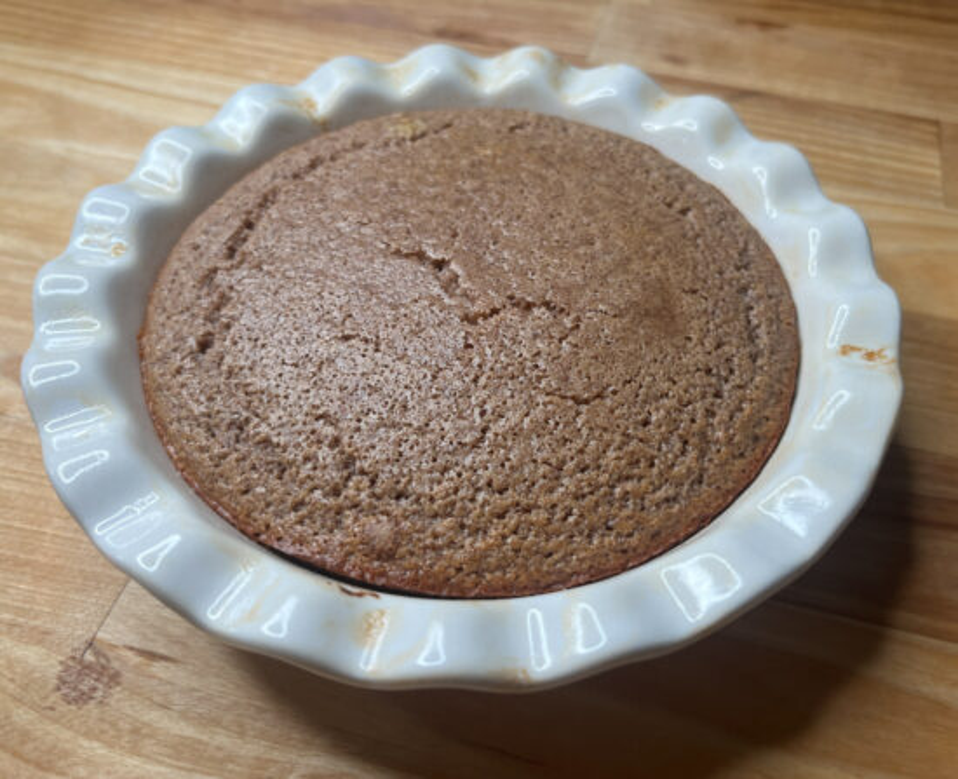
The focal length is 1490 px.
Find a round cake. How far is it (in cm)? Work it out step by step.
Pixel: (469, 351)
Opposite edges: (140, 351), (798, 351)
Apparent size = 798 − 140 = 658 px
Actual size ≈ 21.0 cm
Depth = focal length × actual size / apparent size = 1490 × 21.0 / 658 = 47.6 cm
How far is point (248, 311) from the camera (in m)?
0.49
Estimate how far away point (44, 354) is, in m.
0.47
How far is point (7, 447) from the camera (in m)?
0.52
